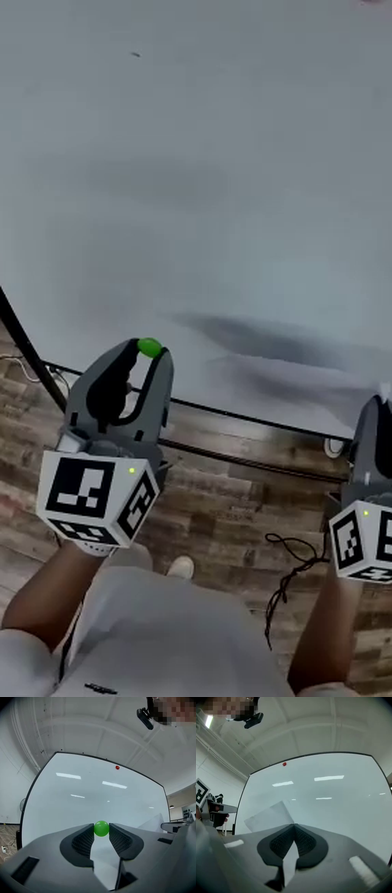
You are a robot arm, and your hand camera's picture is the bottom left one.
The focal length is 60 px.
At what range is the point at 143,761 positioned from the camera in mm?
1852

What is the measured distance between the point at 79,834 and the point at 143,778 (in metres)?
0.538

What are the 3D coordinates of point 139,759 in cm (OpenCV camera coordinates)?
(171.4, -149.1, 184.4)

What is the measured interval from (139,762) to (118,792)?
274.9 centimetres

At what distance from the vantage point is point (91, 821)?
0.218m

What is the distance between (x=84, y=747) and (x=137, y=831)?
9.143 feet

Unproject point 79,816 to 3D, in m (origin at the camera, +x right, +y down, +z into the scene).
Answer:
(-0.073, 0.085, 0.217)

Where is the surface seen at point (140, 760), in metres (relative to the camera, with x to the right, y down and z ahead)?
(1.780, -1.469, 1.880)

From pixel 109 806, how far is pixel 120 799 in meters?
0.070

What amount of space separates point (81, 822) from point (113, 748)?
2.481 m

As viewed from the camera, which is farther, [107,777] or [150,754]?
[150,754]

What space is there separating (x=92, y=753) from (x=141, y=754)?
1977mm

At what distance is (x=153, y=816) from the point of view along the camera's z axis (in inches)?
10.89

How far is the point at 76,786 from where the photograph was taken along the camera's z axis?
0.260m

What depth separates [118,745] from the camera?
159.9 centimetres

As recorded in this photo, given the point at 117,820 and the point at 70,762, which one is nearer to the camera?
the point at 117,820

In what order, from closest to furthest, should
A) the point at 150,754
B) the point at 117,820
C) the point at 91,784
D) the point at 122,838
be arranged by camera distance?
the point at 122,838 < the point at 117,820 < the point at 91,784 < the point at 150,754

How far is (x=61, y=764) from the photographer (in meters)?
0.291

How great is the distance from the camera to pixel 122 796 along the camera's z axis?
0.935 feet

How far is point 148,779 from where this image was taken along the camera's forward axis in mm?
406

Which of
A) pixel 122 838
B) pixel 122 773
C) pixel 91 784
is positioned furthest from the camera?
pixel 122 773

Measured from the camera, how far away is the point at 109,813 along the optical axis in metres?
0.242

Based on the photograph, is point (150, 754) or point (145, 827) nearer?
point (145, 827)
